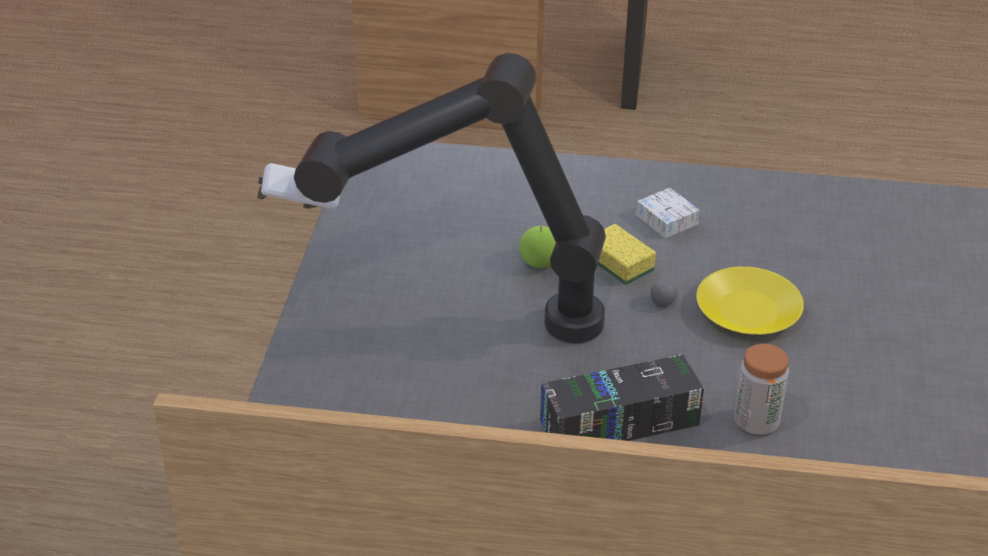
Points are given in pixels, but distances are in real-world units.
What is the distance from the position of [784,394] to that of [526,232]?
0.494m

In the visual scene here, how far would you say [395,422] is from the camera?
168.8 cm

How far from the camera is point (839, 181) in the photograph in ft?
8.187

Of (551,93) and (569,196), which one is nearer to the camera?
(569,196)

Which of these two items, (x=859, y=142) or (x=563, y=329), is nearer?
(x=563, y=329)

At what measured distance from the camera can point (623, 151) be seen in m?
4.079

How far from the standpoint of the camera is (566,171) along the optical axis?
2514 mm

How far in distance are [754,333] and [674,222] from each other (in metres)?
0.276

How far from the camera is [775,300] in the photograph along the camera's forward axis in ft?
7.366

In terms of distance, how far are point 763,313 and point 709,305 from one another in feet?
0.263

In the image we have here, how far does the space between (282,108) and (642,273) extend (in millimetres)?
2160

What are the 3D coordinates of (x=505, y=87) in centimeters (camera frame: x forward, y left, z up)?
(194.1, -1.5, 24.4)

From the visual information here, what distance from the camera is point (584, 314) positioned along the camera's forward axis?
2.165 meters

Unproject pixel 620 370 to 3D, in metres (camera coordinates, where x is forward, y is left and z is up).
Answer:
(2.028, -0.169, -0.124)

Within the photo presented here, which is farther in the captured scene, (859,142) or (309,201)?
(859,142)

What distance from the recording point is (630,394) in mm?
1990

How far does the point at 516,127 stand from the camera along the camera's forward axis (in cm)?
198.7
